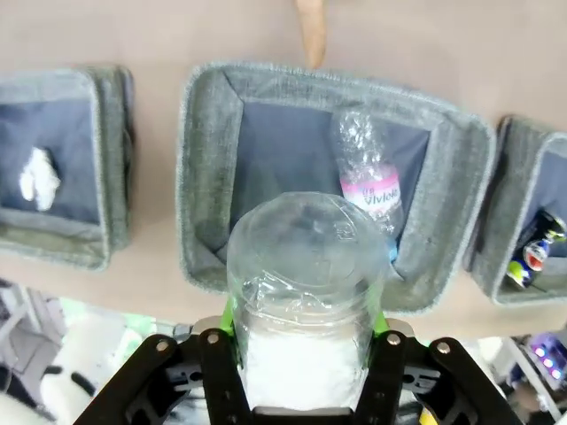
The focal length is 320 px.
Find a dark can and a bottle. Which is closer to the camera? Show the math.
Dark can: at (546, 229), depth ≈ 34.0 cm
Bottle: at (367, 172), depth ≈ 30.0 cm
Comparison: 30.0 < 34.0
Answer: bottle
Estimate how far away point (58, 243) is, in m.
0.345
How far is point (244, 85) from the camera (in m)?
0.303
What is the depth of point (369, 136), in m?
0.294
